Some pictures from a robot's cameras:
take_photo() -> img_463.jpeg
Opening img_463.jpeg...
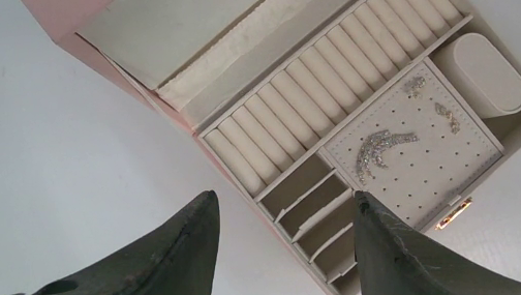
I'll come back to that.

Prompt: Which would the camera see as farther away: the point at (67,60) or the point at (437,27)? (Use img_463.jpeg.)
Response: The point at (67,60) sits farther back.

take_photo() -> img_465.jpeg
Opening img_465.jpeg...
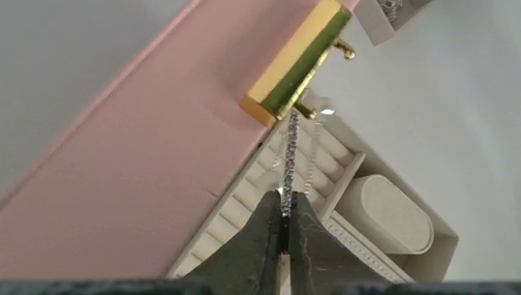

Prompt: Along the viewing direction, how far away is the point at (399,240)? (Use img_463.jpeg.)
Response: 97 mm from the camera.

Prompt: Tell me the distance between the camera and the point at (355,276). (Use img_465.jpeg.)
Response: I'd say 80 mm.

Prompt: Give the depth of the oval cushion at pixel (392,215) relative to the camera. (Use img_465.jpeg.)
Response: Depth: 304 mm.

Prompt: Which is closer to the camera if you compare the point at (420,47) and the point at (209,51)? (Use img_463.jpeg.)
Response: The point at (209,51).

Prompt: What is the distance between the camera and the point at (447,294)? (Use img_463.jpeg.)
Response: Looks like 64 mm.

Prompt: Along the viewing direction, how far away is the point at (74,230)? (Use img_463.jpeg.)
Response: 407 mm or so.

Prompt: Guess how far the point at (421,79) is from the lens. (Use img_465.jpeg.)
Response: It's about 466 mm away.

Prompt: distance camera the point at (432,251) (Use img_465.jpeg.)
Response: 328 mm.

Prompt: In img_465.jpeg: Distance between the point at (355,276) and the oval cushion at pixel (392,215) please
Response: It's about 237 mm.

